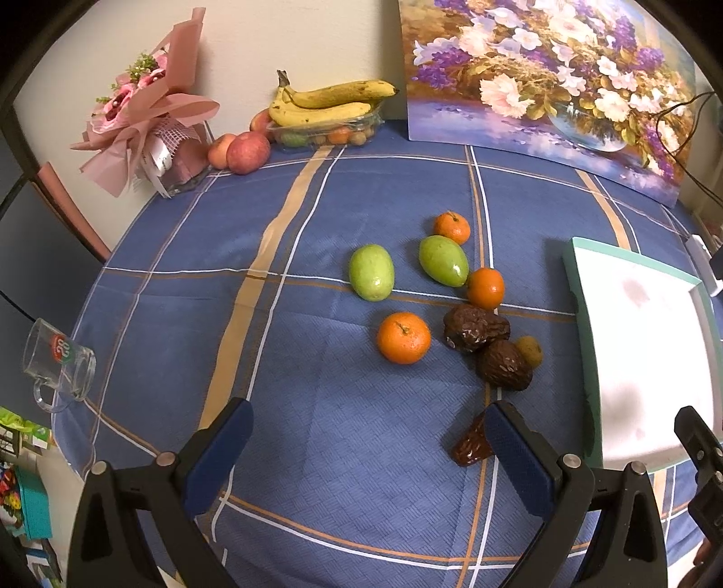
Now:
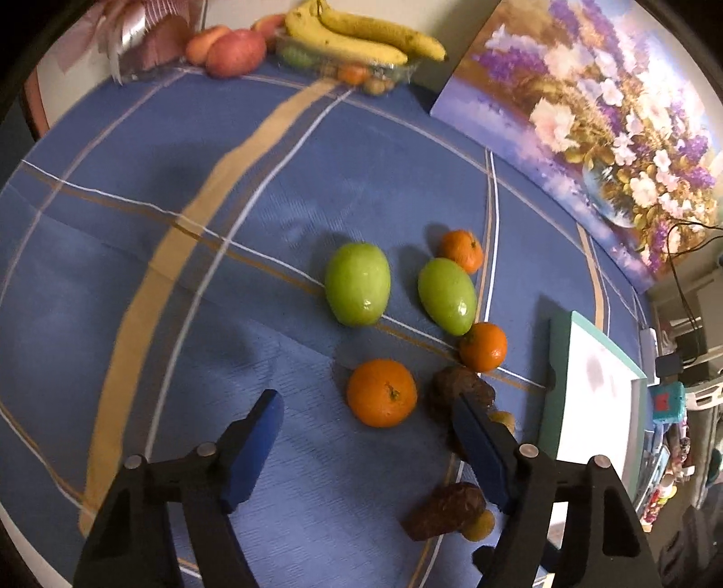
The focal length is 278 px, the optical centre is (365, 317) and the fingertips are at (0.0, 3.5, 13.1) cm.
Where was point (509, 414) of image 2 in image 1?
[530, 337]
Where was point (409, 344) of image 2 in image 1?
[425, 305]
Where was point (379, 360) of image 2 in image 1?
[393, 314]
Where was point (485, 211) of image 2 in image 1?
[471, 192]
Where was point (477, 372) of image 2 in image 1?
[486, 309]
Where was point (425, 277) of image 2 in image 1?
[422, 253]
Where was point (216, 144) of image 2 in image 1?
[259, 219]
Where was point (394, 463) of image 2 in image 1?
[430, 396]
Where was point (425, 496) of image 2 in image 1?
[464, 424]
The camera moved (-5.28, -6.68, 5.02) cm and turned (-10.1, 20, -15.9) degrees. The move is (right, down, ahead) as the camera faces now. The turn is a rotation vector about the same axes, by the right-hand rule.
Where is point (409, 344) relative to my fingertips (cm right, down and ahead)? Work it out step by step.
Same point in image 1: (425, 305)
Lens distortion: small
Corrected for the turn = (425, 305) rotated by (10.1, -20, 15.9) degrees = (336, 259)
Shift in y = 259 - 344 = -85 px
Pixels from centre = 259 - 317 = -58 px
Depth = (focal length * move down - pixels from centre * move ahead) / shift = (278 * (-6.68) - (-58) * 5.02) / (-85) = (-1857.04 - (-291.16)) / (-85) = -1565.88 / (-85) = 18.4 cm
Right of the camera = (x - centre x) * depth / focal length = (409 - 365) * 18.4 / 278 = 2.9 cm
Down from the camera = (y - centre y) * depth / focal length = (344 - 317) * 18.4 / 278 = 1.8 cm
From the fingertips = (right, down, depth) - fingertips = (2.9, 1.8, 18.4) - (0.0, 3.5, 13.1) = (2.9, -1.7, 5.3) cm
Between the fingers? no
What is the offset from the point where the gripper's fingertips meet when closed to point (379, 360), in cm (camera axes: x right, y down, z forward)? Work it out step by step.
Same point in image 1: (393, 314)
Lens distortion: small
Corrected for the turn = (393, 314) rotated by (10.1, -20, 15.9) degrees = (302, 258)
Shift in y = 258 - 360 = -102 px
Pixels from centre = 258 - 317 = -59 px
Depth = (focal length * move down - pixels from centre * move ahead) / shift = (278 * (-6.68) - (-59) * 5.02) / (-102) = (-1857.04 - (-296.18)) / (-102) = -1560.86 / (-102) = 15.3 cm
Right of the camera = (x - centre x) * depth / focal length = (379 - 365) * 15.3 / 278 = 0.8 cm
Down from the camera = (y - centre y) * depth / focal length = (360 - 317) * 15.3 / 278 = 2.4 cm
From the fingertips = (right, down, depth) - fingertips = (0.8, 2.4, 15.3) - (0.0, 3.5, 13.1) = (0.8, -1.1, 2.2) cm
Between the fingers? no
